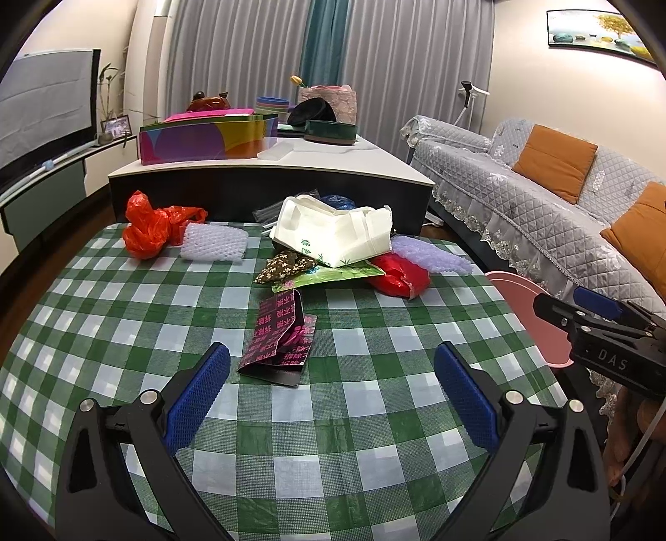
Question: Need to know if the spot at (456, 131) is further from the camera than the spot at (124, 363).
Answer: Yes

Question: What is the true 3D distance from the spot at (456, 131) to the spot at (269, 408)? [inches]
Answer: 78.1 inches

Question: How far into the scene is the spot at (283, 318), counting from the camera? [inches]
Answer: 8.4 inches

Question: From where the camera stands, is the spot at (269, 408) or the spot at (190, 236) closer?
Answer: The spot at (269, 408)

Question: Guess how far the spot at (277, 312) is from the lens. [inches]
Answer: 8.7 inches

